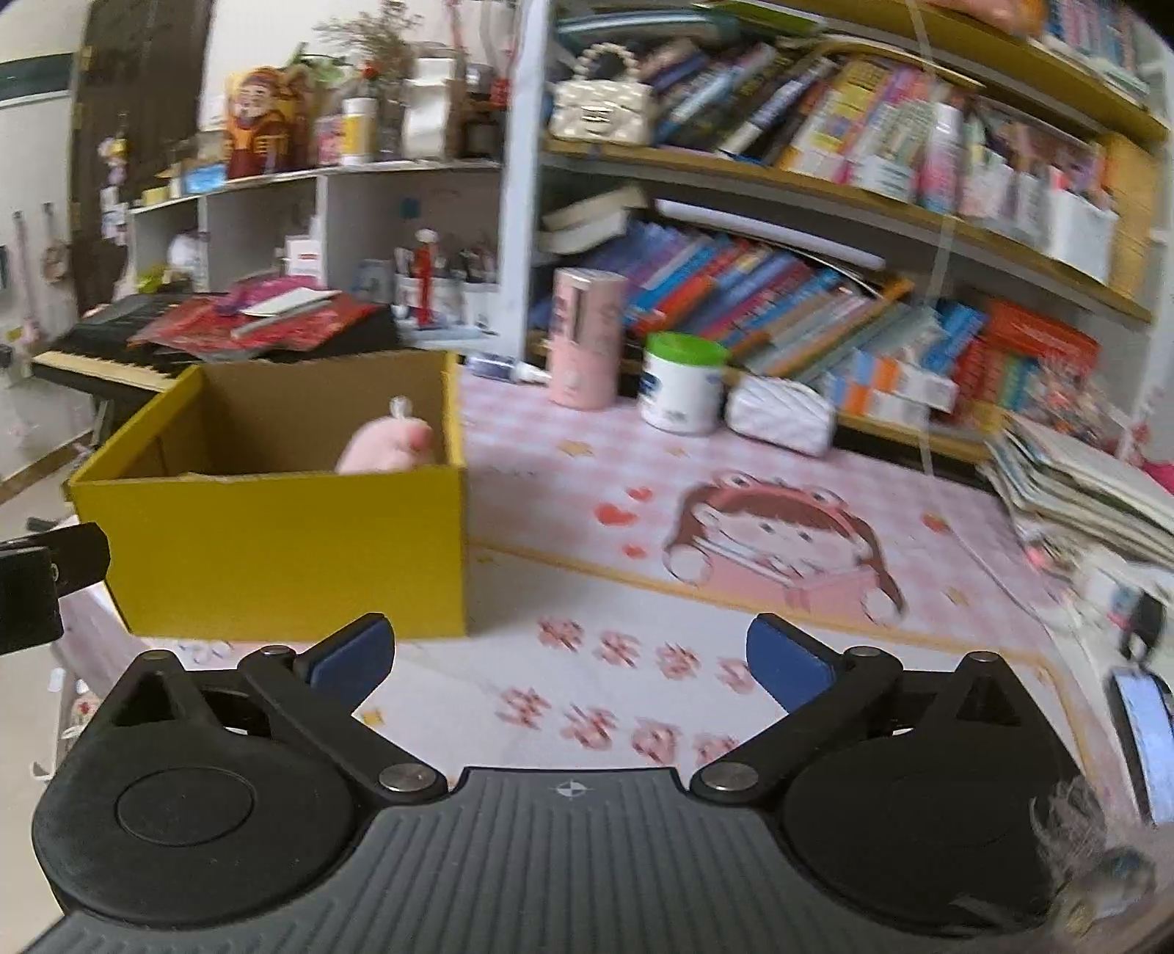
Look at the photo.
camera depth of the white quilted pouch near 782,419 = 23.7 inches
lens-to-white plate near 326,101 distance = No white plate visible
